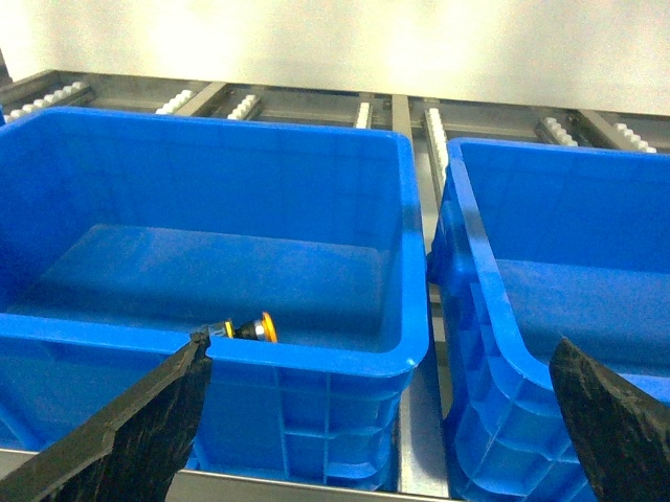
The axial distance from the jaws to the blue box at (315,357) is 3.4 inches.
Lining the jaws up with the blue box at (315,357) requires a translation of 0.9 inches to the left and 3.2 inches down.
